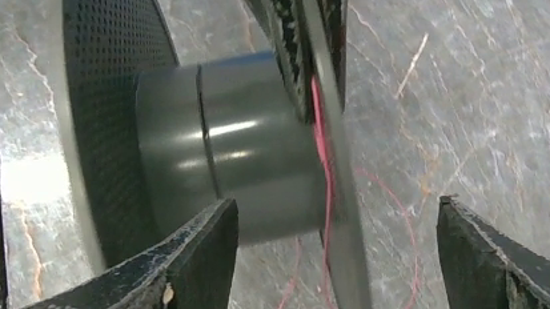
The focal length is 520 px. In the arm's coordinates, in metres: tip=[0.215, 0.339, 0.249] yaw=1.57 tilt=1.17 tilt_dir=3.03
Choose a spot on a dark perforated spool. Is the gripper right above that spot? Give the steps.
Dark perforated spool: at (116, 39)
Where the gripper would land: (300, 236)
Error right in the image ≈ -0.070 m
Error up in the image ≈ 0.067 m
Image right, in the arm's axes = (cos(yaw), sin(yaw)) = (cos(1.57), sin(1.57)) = (0.001, 1.000)
Image up, in the arm's axes = (-sin(yaw), cos(yaw)) = (-1.000, 0.001)
Move = error right × image right + error up × image up = -0.070 × (0.001, 1.000) + 0.067 × (-1.000, 0.001) = (-0.067, -0.070) m
New position = tip + move = (0.215, 0.339) + (-0.067, -0.070) = (0.148, 0.269) m
Distance to move = √((-0.067)² + (-0.070)²) = 0.097 m
Lined up (within 0.02 m)? 0.097 ≥ 0.02, so no
